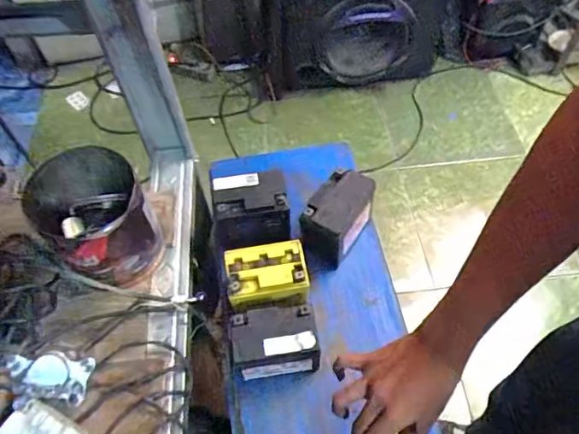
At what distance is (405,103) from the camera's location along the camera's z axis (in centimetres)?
154.3

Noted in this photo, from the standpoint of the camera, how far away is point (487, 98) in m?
1.53

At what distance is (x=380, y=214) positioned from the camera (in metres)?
1.35

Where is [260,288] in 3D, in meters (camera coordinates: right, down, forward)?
(-0.040, 0.097, 0.663)

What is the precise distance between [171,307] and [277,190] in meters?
0.23

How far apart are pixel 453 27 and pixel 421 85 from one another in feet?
0.63

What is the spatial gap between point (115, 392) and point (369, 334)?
351 mm

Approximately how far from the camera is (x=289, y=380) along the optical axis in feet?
2.17

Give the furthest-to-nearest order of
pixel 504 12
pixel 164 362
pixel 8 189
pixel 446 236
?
pixel 504 12 → pixel 446 236 → pixel 8 189 → pixel 164 362

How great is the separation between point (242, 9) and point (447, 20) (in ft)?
2.05

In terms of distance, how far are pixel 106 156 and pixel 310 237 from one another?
0.31m

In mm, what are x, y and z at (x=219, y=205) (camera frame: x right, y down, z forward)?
(-102, -17, 707)

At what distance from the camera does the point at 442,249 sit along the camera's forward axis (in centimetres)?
130.0

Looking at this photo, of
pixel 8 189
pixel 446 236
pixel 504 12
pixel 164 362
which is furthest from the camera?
pixel 504 12

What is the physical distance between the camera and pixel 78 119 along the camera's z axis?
1553 mm

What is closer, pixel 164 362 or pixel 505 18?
pixel 164 362

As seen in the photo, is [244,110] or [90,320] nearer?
[90,320]

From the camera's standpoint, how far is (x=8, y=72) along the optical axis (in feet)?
5.17

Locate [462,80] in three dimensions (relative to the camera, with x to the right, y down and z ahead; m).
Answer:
(0.562, -0.442, 1.579)

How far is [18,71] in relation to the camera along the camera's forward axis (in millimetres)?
1590

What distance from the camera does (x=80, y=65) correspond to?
1.66 m

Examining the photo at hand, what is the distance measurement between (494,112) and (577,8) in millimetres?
431

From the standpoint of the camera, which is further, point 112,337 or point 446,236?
point 446,236
